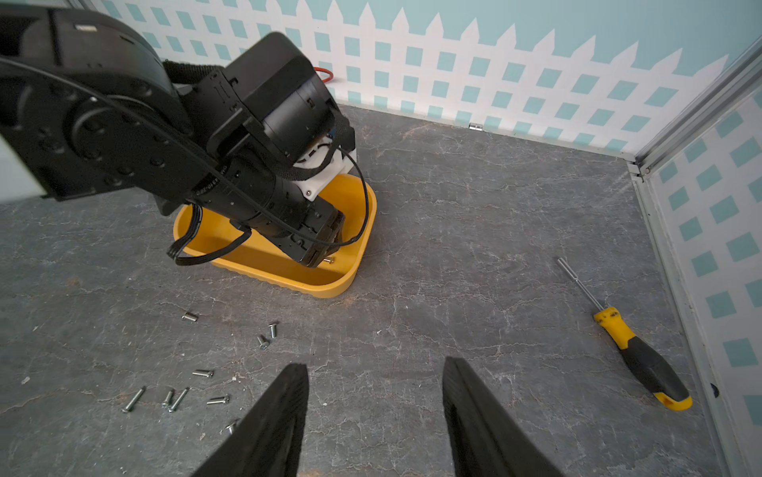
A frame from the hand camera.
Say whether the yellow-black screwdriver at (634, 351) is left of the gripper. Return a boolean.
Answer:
false
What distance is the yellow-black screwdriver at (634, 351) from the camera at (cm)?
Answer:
31.5 cm
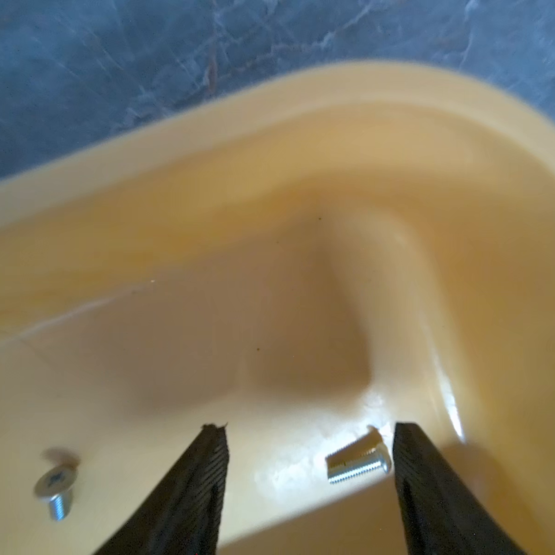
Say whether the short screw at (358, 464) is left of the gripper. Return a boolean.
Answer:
false
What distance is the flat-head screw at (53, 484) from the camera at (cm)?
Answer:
10.7 cm
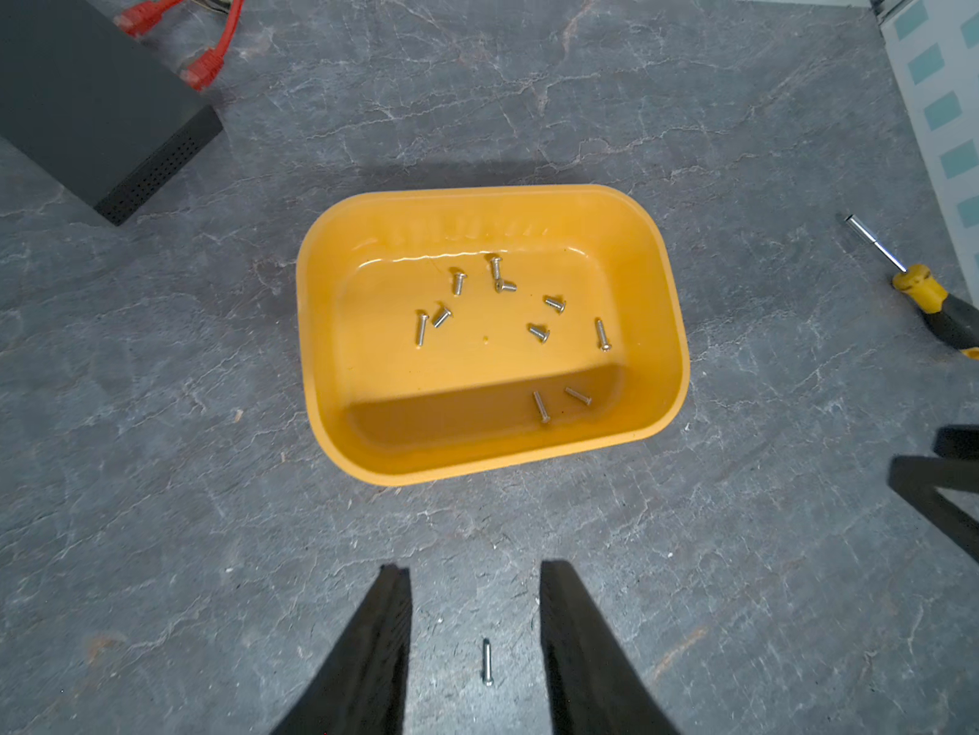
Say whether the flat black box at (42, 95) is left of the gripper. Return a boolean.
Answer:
true
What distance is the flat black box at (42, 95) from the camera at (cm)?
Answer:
25.9 cm
